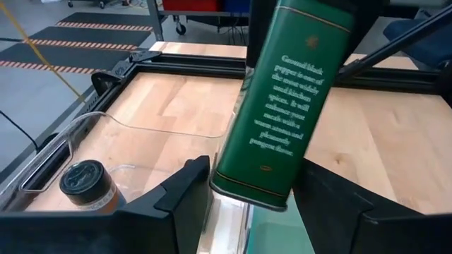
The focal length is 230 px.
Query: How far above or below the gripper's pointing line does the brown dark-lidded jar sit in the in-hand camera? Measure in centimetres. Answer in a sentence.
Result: Move 8.1 cm down.
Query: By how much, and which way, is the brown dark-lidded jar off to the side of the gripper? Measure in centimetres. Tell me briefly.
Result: Something like 15.5 cm to the left.
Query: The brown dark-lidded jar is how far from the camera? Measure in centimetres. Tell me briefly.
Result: 23.5 cm, roughly.
